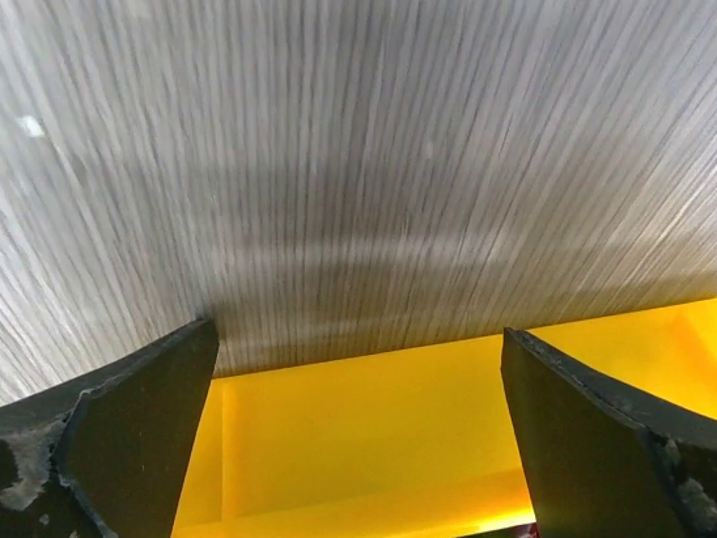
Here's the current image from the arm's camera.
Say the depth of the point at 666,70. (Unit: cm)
approx. 10.5cm
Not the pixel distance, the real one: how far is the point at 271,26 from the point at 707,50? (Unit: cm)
approx. 8.7cm
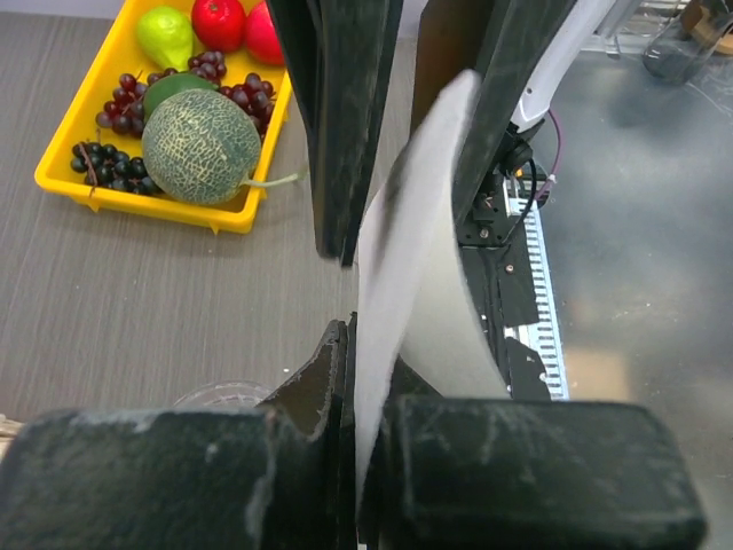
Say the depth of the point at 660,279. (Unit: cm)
approx. 57.7cm
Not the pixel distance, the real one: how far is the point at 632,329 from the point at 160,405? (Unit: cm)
approx. 55.5cm
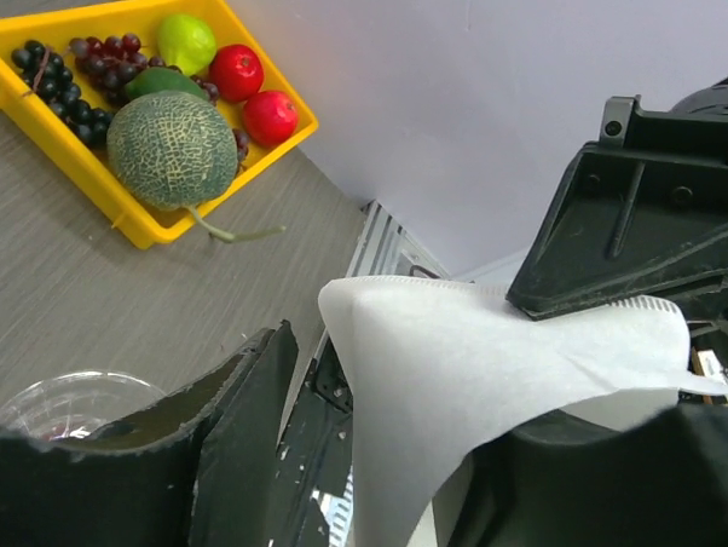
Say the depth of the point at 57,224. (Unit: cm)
approx. 45.7cm
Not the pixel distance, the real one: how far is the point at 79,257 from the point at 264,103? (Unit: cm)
approx. 33.5cm
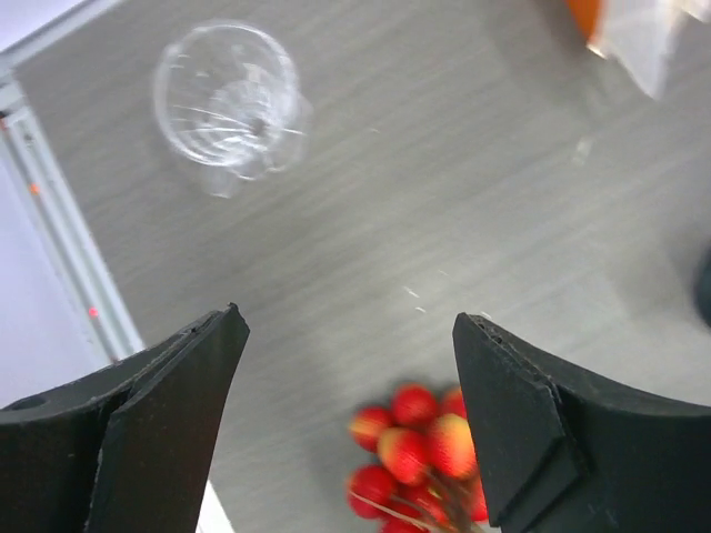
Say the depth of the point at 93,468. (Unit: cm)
approx. 6.7cm
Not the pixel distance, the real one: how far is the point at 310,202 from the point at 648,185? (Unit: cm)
approx. 28.5cm
